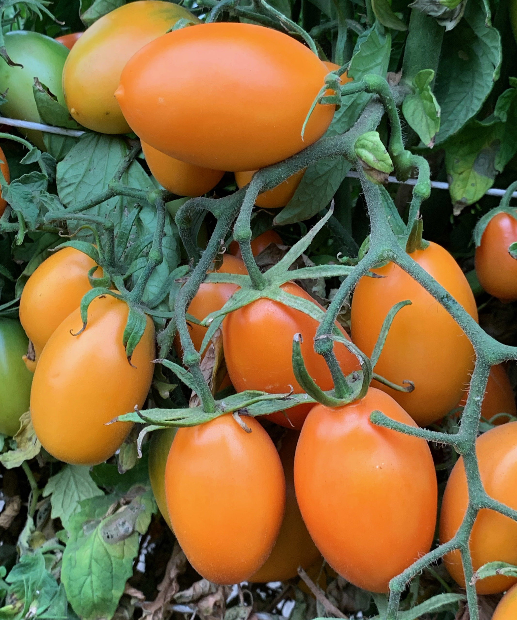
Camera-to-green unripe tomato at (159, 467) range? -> Roughly 34.8 cm
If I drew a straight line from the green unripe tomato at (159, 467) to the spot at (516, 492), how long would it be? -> Roughly 14.1 cm
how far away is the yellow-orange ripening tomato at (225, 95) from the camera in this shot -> Roughly 27.8 cm
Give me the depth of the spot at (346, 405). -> Roughly 29.0 cm
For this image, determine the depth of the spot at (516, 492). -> Roughly 28.6 cm
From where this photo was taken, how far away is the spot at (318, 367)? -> Roughly 30.3 cm
